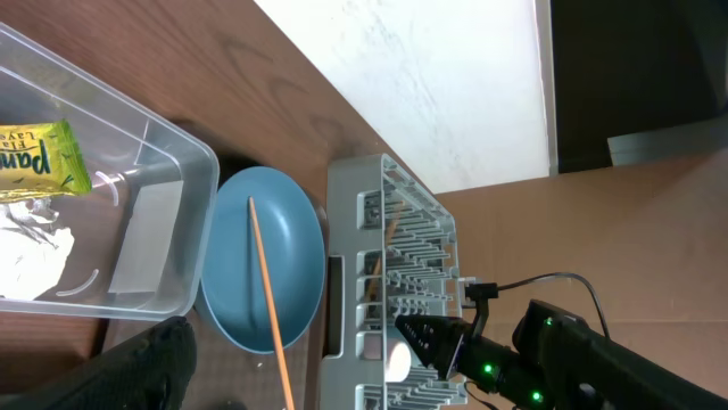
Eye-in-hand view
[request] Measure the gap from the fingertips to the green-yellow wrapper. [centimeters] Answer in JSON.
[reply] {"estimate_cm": 25.1}
